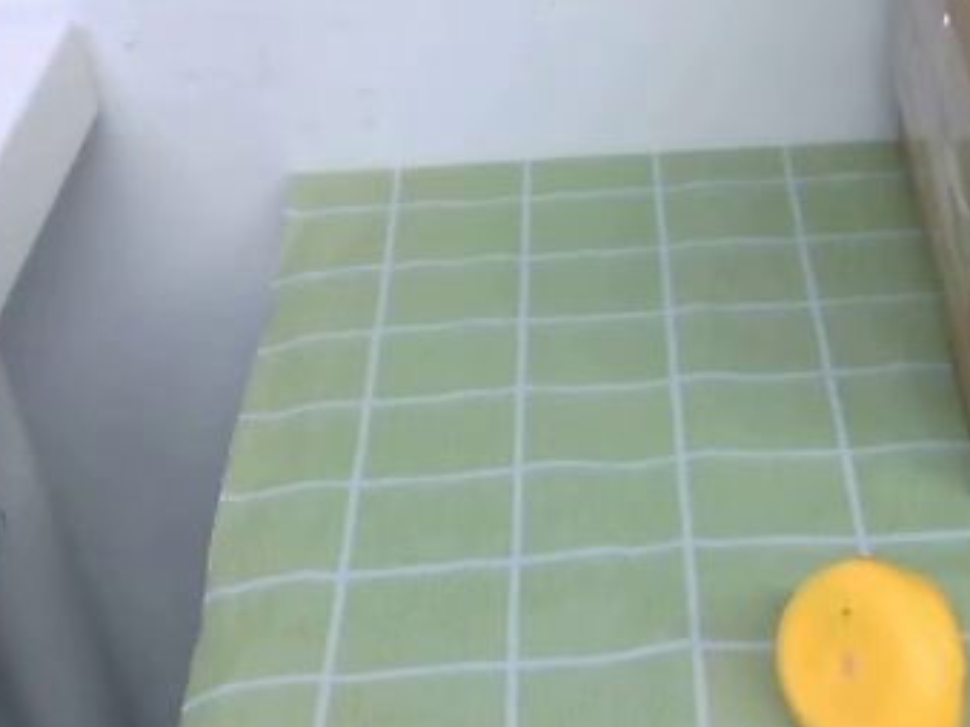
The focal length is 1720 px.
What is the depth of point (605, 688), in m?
0.456
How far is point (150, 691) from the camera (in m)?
0.864
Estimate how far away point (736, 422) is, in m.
0.542
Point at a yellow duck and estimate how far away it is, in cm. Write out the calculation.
Location: (874, 662)
Opposite edges: (776, 665), (965, 665)
Span in the image = 965 - 776 = 189 px
Physical span ~ 4.8 cm
Depth = focal length * physical span / span in the image = 1720 * 4.8 / 189 = 43.7 cm
